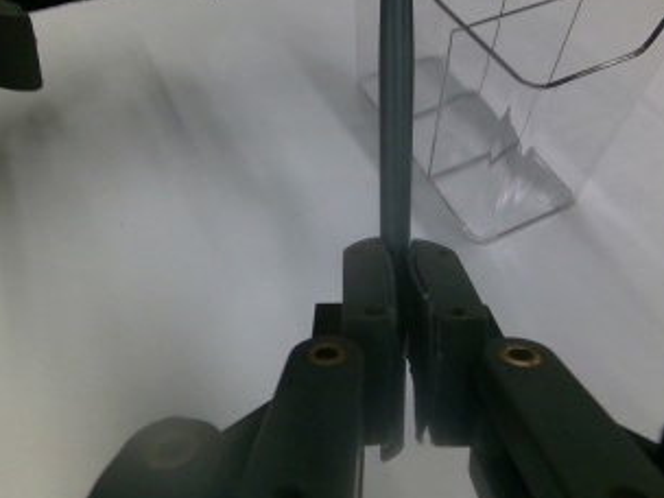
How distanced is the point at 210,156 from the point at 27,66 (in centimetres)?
12.6

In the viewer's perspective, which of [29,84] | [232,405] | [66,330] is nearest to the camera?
[29,84]

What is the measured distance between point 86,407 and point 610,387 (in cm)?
20.0

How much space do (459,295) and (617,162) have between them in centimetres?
20.3

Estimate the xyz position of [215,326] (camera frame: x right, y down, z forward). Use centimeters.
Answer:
(-4.8, 3.2, 20.0)

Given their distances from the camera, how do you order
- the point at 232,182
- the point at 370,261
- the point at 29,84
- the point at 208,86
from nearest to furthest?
the point at 370,261 → the point at 29,84 → the point at 232,182 → the point at 208,86

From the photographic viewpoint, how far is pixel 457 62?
6.59 inches

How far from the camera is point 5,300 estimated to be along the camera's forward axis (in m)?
0.22

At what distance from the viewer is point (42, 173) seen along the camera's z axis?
0.26 m

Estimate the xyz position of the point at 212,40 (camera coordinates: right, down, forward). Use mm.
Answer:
(-78, -137, 316)

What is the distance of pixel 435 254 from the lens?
3.60 inches

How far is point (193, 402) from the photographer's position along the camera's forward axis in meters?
0.18

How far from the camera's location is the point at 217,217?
9.15 inches

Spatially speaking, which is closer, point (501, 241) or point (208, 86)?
point (501, 241)

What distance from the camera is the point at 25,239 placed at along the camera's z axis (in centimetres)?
23.6

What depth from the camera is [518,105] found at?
146 millimetres

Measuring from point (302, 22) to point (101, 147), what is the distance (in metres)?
0.15

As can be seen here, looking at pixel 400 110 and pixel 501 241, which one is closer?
pixel 400 110

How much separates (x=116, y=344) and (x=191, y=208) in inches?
2.86

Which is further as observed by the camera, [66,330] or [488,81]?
[66,330]

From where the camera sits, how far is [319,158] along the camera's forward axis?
0.25 m

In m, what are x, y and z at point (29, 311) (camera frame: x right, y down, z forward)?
(-0.132, 0.027, 0.213)

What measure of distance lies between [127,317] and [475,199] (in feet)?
0.51
